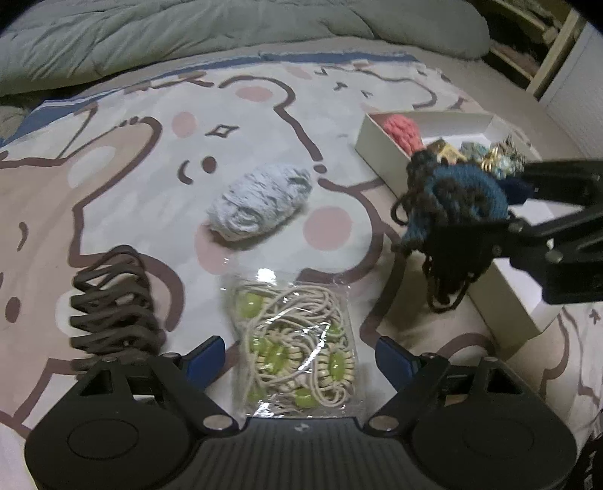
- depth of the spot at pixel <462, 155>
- 28.5 centimetres
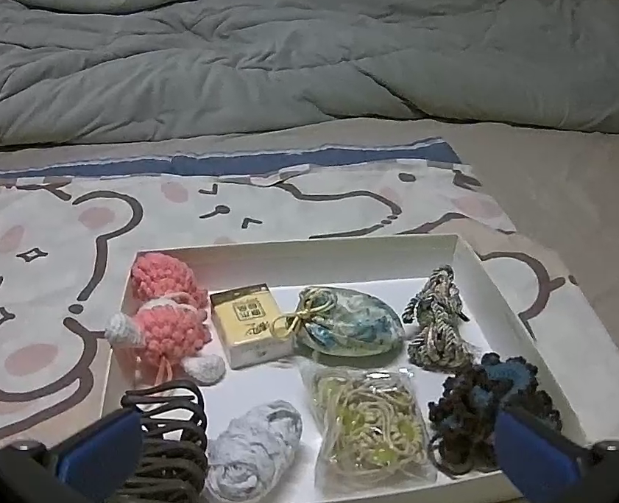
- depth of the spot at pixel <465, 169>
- 72.2 centimetres
